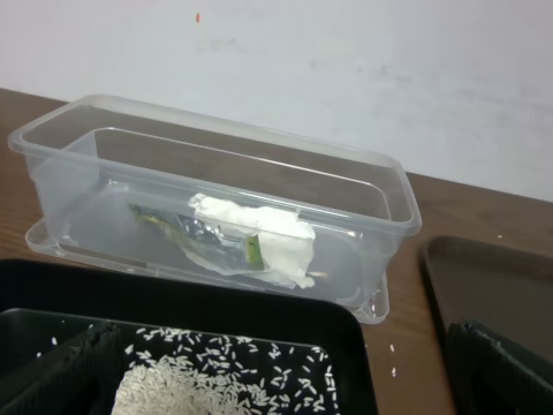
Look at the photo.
What is the distance between the camera and the black tray at pixel column 16, row 303?

27 cm

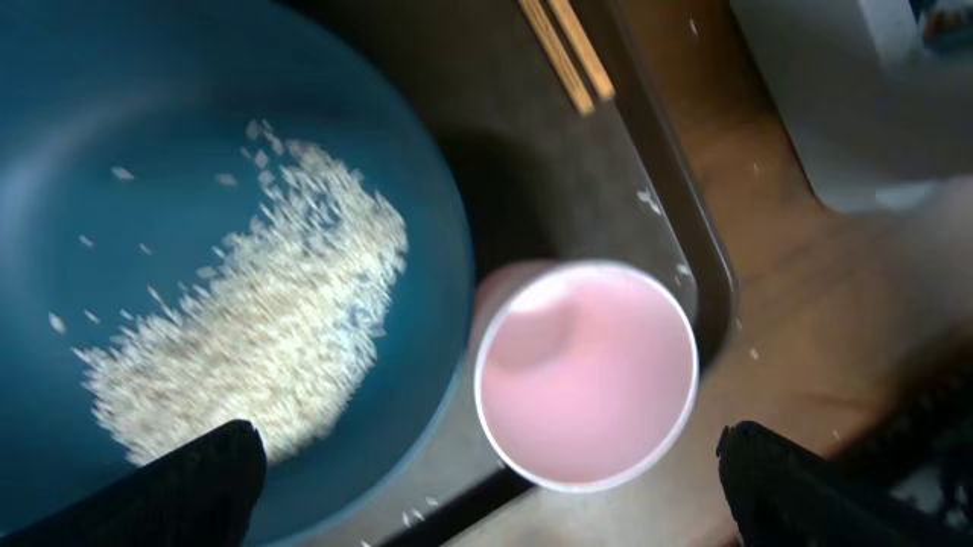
What is the distance between the camera and the rice at pixel column 259, row 356?

21 cm

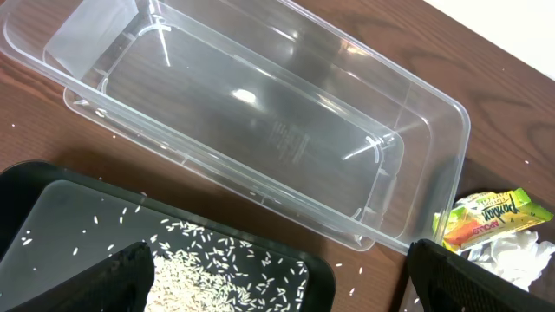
What is the distance between the camera and the black tray at pixel column 26, row 178?

22 cm

